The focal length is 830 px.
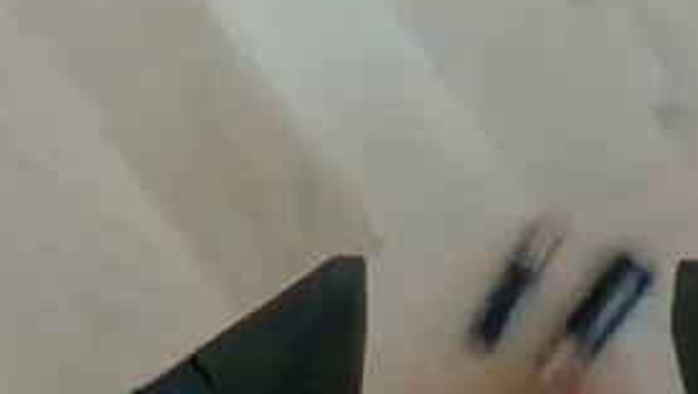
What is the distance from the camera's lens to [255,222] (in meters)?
0.26

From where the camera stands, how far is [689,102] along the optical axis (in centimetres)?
25.1

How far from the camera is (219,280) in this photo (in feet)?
0.85

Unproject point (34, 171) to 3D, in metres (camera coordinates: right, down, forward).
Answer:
(-0.093, -0.008, 0.259)

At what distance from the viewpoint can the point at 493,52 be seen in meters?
0.25

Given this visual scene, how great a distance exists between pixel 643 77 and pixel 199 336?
16.0cm

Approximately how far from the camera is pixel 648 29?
25.0 centimetres

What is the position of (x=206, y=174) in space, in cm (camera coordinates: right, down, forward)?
(-4.2, -0.7, 25.7)

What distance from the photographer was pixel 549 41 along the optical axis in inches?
9.88

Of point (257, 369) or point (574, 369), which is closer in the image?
point (257, 369)

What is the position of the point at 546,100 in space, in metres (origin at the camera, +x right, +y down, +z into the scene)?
(0.063, -0.030, 0.253)

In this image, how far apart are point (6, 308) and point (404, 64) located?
0.461 ft

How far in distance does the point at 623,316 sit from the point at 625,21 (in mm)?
93

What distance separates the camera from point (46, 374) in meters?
0.26

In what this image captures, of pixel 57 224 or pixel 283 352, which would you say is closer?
pixel 283 352

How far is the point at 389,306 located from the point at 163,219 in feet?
0.24

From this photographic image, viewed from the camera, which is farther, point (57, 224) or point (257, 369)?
point (57, 224)

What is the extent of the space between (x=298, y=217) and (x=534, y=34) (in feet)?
0.30

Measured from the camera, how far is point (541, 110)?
25.3 cm

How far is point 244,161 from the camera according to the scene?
257 millimetres

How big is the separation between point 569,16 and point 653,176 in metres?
0.06
